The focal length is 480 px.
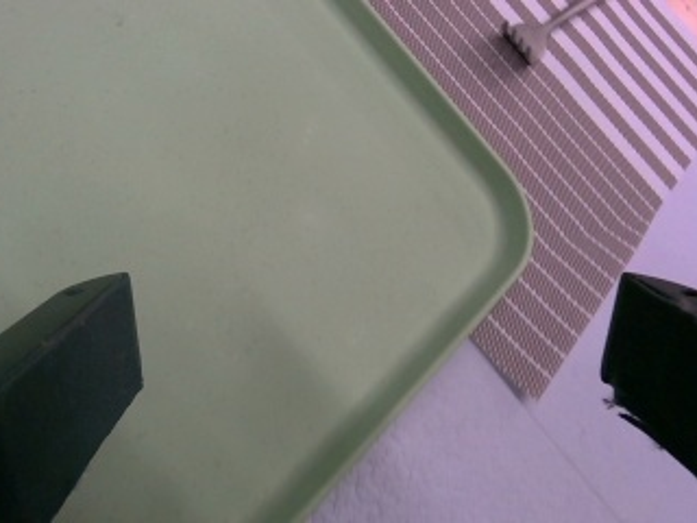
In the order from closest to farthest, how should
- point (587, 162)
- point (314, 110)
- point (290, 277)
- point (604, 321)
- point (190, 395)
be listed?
1. point (190, 395)
2. point (290, 277)
3. point (314, 110)
4. point (604, 321)
5. point (587, 162)

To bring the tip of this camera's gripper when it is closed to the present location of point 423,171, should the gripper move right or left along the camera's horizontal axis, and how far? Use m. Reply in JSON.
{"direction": "right", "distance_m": 0.027}

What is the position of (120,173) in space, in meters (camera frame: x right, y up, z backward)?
(-0.074, 0.029, -0.151)

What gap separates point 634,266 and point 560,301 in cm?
5.6

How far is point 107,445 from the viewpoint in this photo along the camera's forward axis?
127 mm

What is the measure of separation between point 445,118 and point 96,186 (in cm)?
13.9

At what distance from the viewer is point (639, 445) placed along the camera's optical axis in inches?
8.00

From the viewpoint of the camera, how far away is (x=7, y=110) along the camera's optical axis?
14.3 centimetres

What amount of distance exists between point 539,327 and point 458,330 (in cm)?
4.9

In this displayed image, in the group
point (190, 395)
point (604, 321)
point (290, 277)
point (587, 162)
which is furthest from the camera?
point (587, 162)

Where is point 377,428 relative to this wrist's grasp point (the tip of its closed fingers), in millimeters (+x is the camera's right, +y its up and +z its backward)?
(6, -46, -36)

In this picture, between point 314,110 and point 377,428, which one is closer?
point 377,428

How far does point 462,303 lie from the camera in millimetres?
183

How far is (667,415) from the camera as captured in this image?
8.1 cm

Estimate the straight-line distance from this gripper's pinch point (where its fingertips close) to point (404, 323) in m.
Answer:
0.065

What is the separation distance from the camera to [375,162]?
19.0 cm

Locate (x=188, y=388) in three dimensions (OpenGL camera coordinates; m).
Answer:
(-0.048, -0.038, -0.139)

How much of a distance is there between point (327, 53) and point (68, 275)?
0.434ft

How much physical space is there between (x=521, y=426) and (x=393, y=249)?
0.274 ft

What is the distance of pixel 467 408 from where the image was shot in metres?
0.176

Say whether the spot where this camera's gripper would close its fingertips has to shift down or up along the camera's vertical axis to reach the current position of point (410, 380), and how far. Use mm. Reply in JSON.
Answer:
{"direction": "down", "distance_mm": 33}

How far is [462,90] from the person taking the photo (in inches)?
8.88

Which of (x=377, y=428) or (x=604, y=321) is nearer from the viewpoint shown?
(x=377, y=428)

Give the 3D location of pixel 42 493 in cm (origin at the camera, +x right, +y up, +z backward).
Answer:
(-4.2, -3.2, -6.2)

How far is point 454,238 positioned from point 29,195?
150 mm

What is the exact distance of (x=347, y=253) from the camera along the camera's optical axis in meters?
0.173
